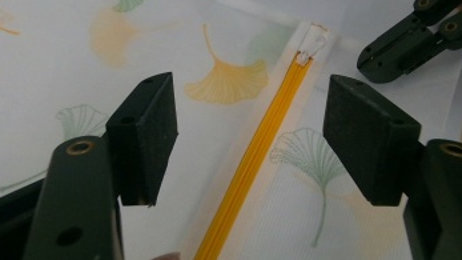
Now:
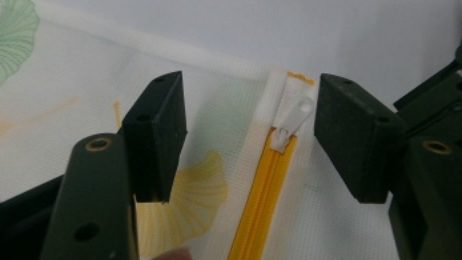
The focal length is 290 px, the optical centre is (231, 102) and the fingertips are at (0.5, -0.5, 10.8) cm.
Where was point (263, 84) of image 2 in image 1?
[293, 30]
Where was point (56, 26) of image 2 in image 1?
out of view
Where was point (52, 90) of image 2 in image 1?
[163, 16]
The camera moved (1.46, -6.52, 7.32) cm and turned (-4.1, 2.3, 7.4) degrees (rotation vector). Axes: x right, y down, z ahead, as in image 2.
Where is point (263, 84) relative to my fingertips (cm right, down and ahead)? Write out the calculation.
Same point in image 1: (293, 30)
Lens distortion: small
Without the rotation = (293, 30) rotated by (4.1, -2.3, -7.4) degrees = (271, 1)
Disparity in y = 1 − 84 = -83 px
Pixels from centre = 1 − 102 = -101 px
Depth = (focal length × move down − pixels from centre × move ahead) / disparity = (290 × (-6.52) − (-101) × 7.32) / (-83) = (-1890.8 − (-739.32)) / (-83) = -1151.48 / (-83) = 13.9 cm
Right of the camera = (x − centre x) × depth / focal length = (263 − 231) × 13.9 / 290 = 1.5 cm
Down from the camera = (y − centre y) × depth / focal length = (84 − 102) × 13.9 / 290 = -0.9 cm
Offset = (right, down, depth) − fingertips = (1.5, -0.9, 13.9) − (0.5, -0.5, 10.8) = (1.0, -0.4, 3.1) cm
If I closed now, would that point be between the fingertips? no
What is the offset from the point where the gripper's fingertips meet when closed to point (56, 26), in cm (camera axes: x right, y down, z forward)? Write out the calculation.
Same point in image 1: out of view, so can't triangulate
Depth ≈ 14.7 cm
Right of the camera = (x − centre x) × depth / focal length = (56 − 231) × 14.7 / 290 = -8.9 cm
Down from the camera = (y − centre y) × depth / focal length = (26 − 102) × 14.7 / 290 = -3.9 cm
Offset = (right, down, depth) − fingertips = (-8.9, -3.9, 14.7) − (0.5, -0.5, 10.8) = (-9.4, -3.4, 3.9) cm
If I closed now, would that point be between the fingertips? no
